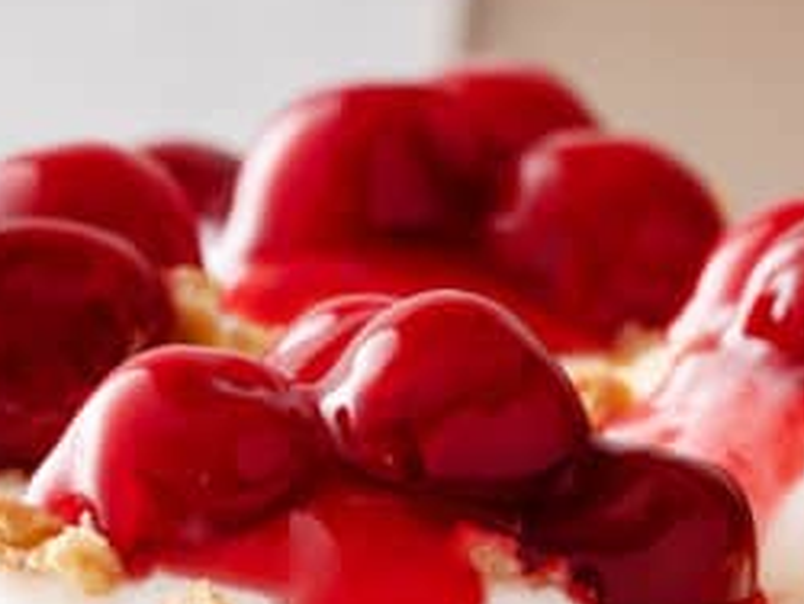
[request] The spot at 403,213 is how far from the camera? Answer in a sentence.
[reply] The camera is separated from the spot at 403,213 by 65.9 centimetres.
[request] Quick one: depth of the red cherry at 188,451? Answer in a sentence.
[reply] The picture puts the red cherry at 188,451 at a depth of 54.6 centimetres.
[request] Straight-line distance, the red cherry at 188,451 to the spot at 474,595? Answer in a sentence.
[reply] distance from the red cherry at 188,451 to the spot at 474,595 is roughly 2.4 centimetres
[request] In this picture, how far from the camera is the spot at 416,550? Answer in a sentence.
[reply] In this image, the depth of the spot at 416,550 is roughly 54.8 centimetres.
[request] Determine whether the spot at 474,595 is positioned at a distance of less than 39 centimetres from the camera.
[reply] No.
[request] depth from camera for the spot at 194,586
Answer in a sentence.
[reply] The camera sees the spot at 194,586 at a depth of 54.6 centimetres.
